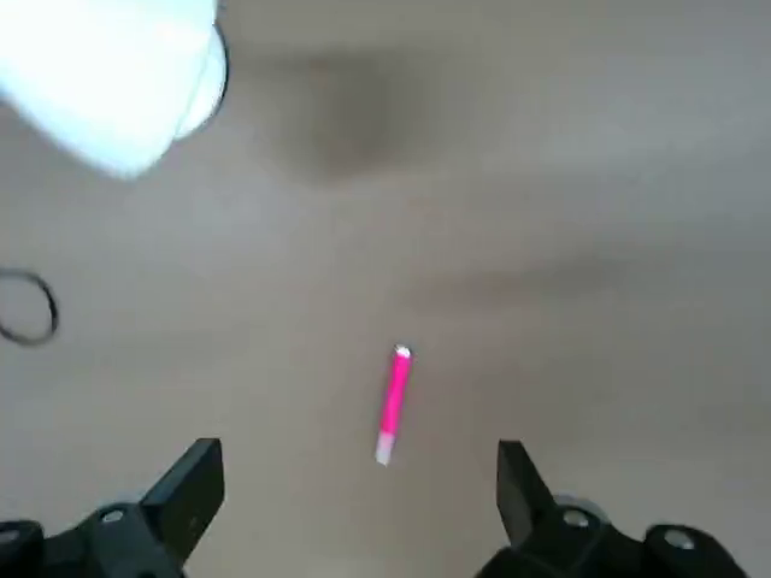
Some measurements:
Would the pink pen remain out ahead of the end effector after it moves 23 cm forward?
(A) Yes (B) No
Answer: A
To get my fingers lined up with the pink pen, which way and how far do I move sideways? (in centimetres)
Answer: right by 0.9 cm
